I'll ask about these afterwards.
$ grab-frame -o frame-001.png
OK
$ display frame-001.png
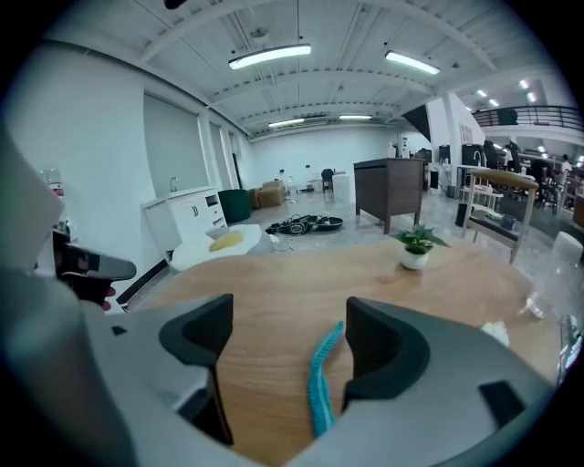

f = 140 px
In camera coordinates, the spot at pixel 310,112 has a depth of 3.49 m.
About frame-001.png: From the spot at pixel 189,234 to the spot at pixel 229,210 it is 1.27 m.
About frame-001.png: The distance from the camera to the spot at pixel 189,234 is 1.33 m.
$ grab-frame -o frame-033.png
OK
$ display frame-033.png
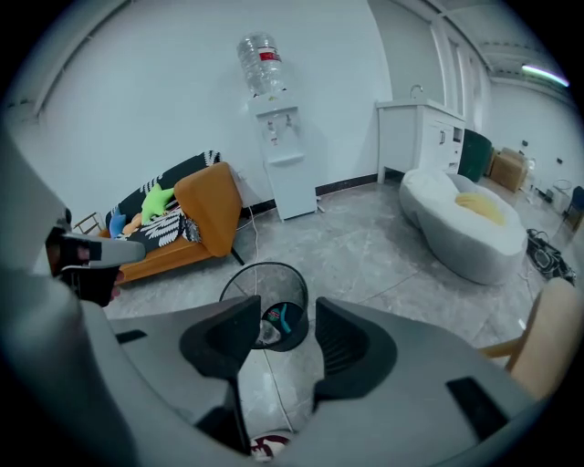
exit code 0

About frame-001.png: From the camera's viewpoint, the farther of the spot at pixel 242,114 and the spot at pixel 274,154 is the spot at pixel 274,154.
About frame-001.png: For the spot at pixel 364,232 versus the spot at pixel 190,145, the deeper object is the spot at pixel 190,145.
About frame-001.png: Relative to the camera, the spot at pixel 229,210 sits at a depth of 2.52 m.
